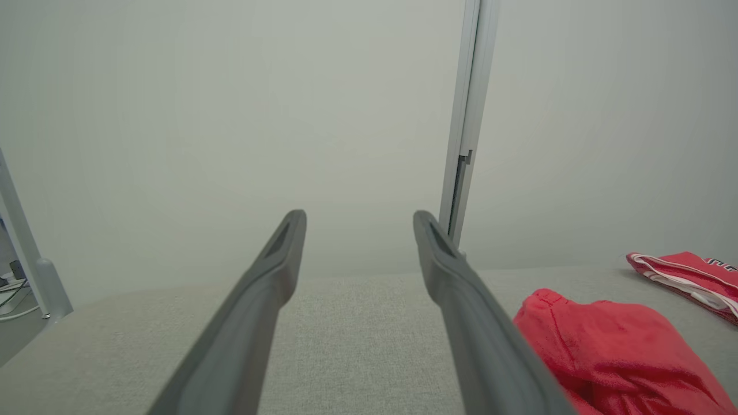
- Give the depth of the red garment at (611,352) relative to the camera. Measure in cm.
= 18.4
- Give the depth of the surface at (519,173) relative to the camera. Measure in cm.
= 67.9
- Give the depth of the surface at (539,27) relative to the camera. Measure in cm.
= 56.5
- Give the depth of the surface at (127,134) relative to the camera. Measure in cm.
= 57.2
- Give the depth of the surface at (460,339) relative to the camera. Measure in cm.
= 6.5
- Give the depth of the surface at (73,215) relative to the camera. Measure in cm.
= 62.5
